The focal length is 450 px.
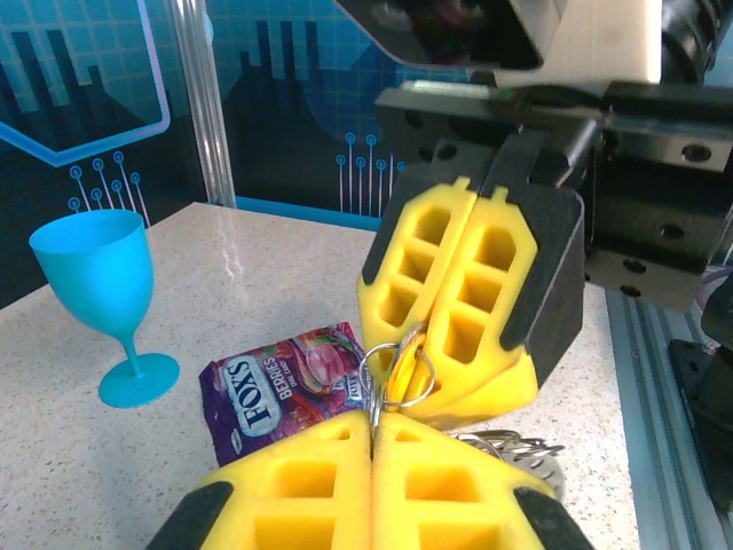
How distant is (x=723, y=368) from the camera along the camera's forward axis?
14.56 inches

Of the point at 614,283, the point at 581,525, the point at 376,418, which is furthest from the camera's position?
the point at 581,525

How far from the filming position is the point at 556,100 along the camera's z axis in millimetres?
117

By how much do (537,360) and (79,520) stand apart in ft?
1.199

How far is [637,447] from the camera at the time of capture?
37.7cm

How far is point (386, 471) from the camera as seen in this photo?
6.7 centimetres

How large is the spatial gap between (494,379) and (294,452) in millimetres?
51

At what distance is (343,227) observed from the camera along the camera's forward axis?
29.08 inches

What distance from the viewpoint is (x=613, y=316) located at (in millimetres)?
530

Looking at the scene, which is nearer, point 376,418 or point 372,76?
point 376,418

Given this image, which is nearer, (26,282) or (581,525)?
(581,525)

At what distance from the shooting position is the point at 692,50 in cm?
13.2

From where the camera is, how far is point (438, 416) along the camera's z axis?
0.112 meters

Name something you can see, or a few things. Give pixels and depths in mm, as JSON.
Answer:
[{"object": "blue plastic goblet", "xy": [101, 292], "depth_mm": 348}, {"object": "purple foil snack packet", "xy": [276, 389], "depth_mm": 394}]

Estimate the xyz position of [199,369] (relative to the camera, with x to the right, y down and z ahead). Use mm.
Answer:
(-171, 97, 455)

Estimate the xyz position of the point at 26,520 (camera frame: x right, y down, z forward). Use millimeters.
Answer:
(-248, 180, 323)

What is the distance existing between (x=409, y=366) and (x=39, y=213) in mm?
639

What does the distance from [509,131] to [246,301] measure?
19.05 inches
